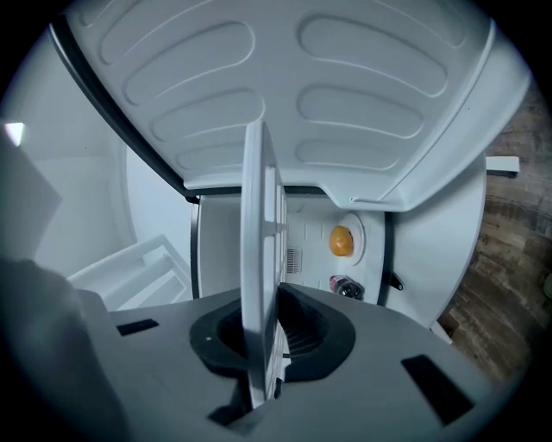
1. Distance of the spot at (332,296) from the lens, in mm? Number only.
78
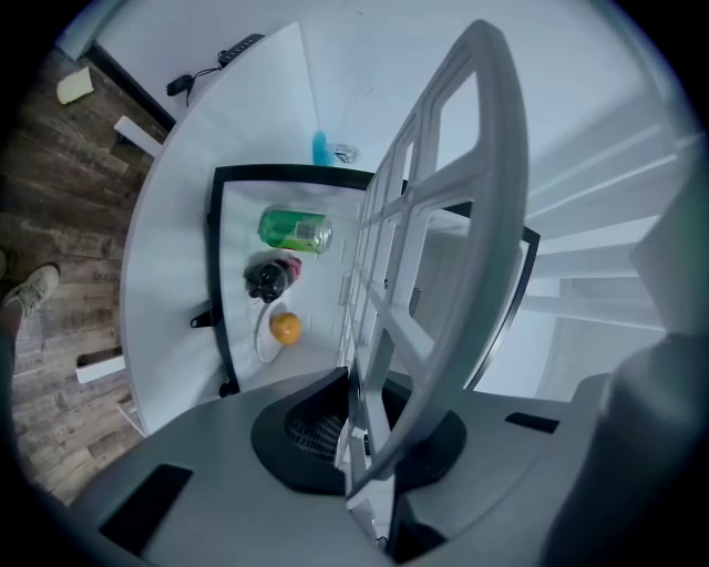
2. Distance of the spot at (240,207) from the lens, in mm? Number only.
209
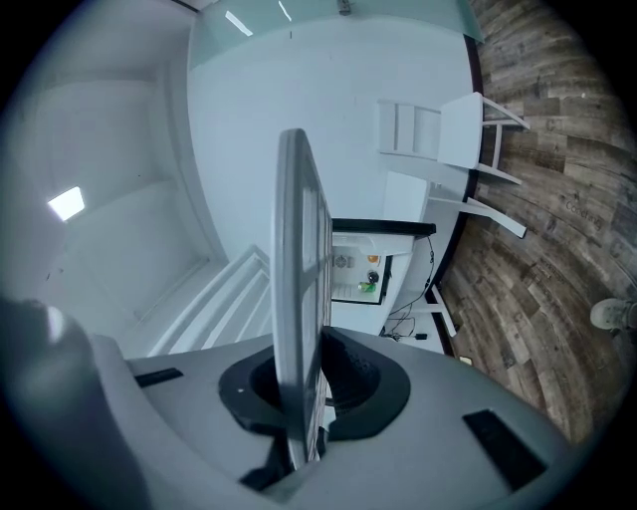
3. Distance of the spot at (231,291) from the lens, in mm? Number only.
1206
